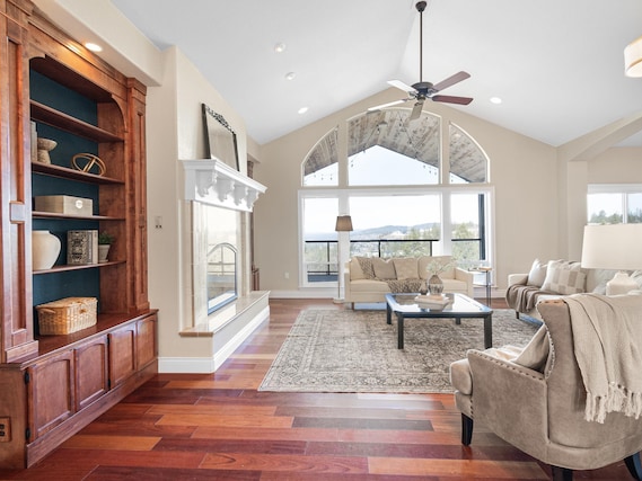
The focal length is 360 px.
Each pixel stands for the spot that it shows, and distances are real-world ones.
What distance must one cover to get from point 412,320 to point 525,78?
3.70m

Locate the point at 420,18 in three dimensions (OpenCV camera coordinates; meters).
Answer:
(1.19, -2.66, 4.27)

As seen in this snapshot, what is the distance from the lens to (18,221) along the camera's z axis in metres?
2.02

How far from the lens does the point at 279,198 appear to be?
702 centimetres

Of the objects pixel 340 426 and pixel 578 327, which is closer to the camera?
pixel 578 327

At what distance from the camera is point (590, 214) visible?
6795 millimetres

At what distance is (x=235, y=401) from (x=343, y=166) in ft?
17.0

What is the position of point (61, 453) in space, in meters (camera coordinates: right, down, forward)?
(-1.48, 1.22, 2.11)

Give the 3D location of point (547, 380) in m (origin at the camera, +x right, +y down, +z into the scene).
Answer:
(1.02, 0.63, 1.58)

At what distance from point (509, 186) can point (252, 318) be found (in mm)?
5359

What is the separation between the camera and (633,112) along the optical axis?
4.77 meters

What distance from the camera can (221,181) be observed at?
3.91 m

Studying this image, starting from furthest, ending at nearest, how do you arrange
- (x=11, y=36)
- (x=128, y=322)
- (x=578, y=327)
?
(x=128, y=322), (x=11, y=36), (x=578, y=327)

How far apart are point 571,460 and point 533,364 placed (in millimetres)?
420

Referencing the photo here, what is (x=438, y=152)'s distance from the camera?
22.9 ft

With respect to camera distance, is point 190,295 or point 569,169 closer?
point 190,295

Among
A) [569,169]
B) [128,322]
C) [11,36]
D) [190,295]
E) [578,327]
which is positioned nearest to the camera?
[578,327]

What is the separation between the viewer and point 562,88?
4769 millimetres

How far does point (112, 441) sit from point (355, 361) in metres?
2.01

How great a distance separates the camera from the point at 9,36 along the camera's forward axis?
1.99 m

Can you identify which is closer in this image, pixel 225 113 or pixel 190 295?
pixel 190 295

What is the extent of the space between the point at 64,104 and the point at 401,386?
3.43 metres

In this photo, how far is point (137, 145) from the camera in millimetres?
3157
